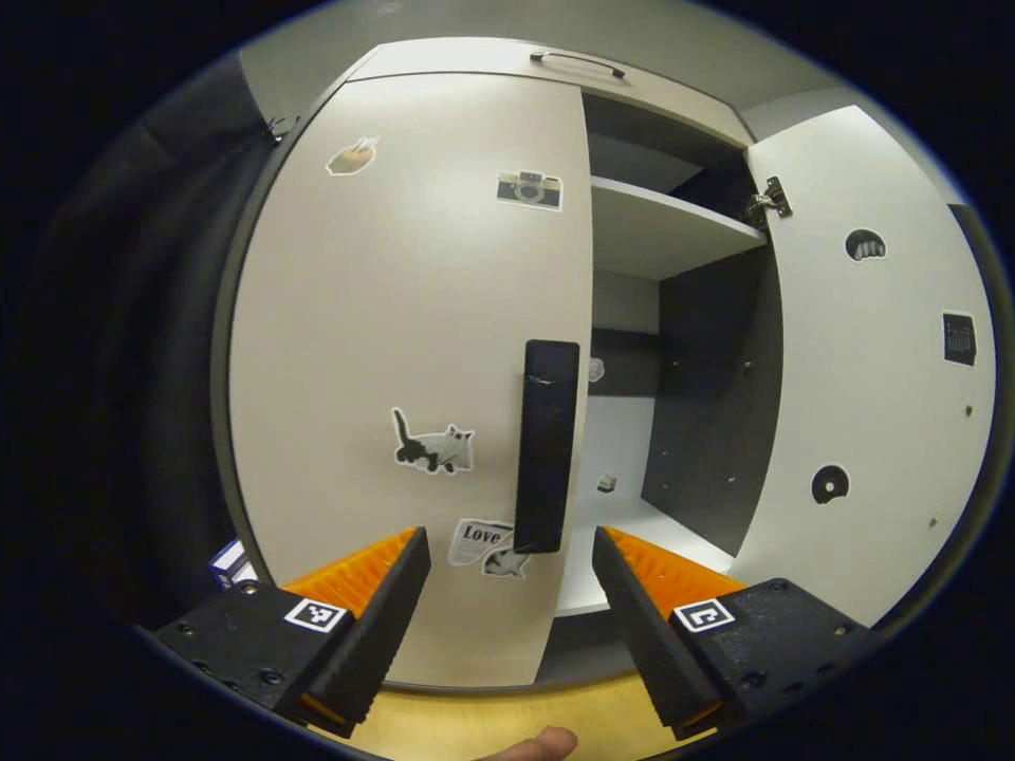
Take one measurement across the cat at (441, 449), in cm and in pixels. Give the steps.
True size ~ 5.0 cm
Endpoints: (397, 436), (473, 459)
Apparent size = sqrt((473 - 397)**2 + (459 - 436)**2) = 79 px
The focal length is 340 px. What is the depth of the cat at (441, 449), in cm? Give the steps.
Distance from the camera = focal length * true size / apparent size = 340 * 5.0 / 79 = 21.5 cm
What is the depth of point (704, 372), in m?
0.417
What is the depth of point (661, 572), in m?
0.097
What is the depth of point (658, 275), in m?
0.494
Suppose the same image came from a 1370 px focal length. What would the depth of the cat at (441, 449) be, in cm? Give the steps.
Distance from the camera = focal length * true size / apparent size = 1370 * 5.0 / 79 = 86.7 cm
